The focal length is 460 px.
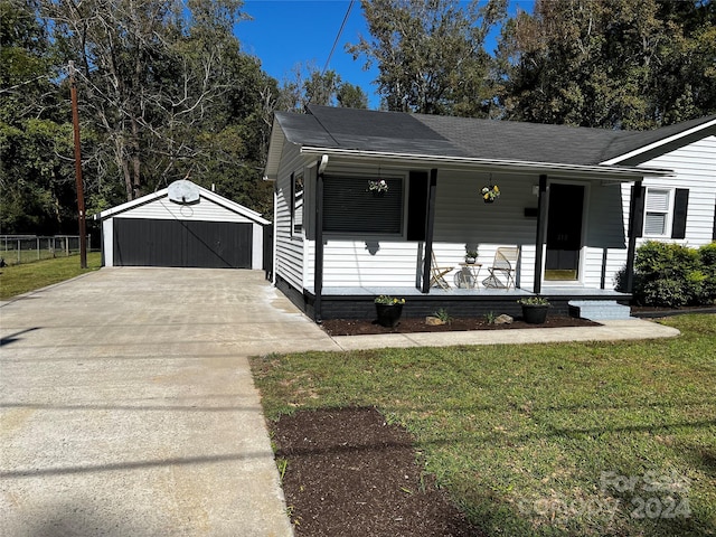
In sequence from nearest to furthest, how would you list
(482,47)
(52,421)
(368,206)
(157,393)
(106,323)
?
1. (52,421)
2. (157,393)
3. (106,323)
4. (368,206)
5. (482,47)

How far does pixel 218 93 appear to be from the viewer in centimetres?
2867

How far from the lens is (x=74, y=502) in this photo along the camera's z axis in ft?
7.79

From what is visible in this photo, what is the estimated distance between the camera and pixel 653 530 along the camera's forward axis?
223 centimetres

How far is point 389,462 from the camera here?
9.27ft

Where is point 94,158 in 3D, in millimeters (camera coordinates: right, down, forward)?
(-13100, -5479, 23078)

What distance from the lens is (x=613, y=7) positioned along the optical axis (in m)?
19.1

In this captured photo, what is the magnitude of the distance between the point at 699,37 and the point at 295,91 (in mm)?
24852

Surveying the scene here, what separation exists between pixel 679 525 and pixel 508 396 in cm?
173

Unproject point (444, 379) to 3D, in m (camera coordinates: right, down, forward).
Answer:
(0.83, 1.06, 4.42)

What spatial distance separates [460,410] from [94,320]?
5.87 metres

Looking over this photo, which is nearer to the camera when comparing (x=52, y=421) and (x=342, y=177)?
(x=52, y=421)

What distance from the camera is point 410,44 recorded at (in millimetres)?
26578

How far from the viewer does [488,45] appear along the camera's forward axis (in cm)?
2756

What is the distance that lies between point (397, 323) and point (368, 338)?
2.70ft

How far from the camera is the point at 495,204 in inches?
338

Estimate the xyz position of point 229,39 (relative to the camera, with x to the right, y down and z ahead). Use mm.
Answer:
(-8728, -15588, 31625)

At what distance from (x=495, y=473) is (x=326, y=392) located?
5.61ft

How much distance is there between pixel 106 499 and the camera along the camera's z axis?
2.41m

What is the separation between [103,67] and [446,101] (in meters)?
18.8

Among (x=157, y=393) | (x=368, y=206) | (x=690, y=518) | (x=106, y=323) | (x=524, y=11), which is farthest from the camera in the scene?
(x=524, y=11)

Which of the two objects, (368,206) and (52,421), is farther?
(368,206)
